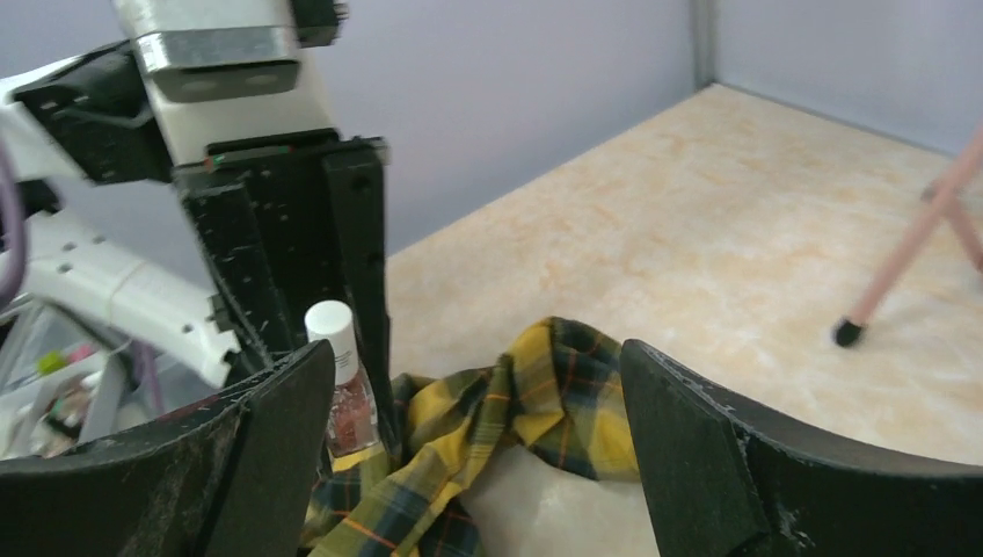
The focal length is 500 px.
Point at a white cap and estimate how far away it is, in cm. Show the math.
Pixel: (329, 318)
Edge pixels: (325, 301), (339, 383)
Apparent span = sqrt((339 - 325)^2 + (383 - 301)^2) = 83 px
Real span ≈ 3.1 cm
Distance = focal length * real span / apparent span = 500 * 3.1 / 83 = 18.7 cm
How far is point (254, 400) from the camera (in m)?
0.10
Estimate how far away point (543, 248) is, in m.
0.66
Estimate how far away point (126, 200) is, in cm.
62.5
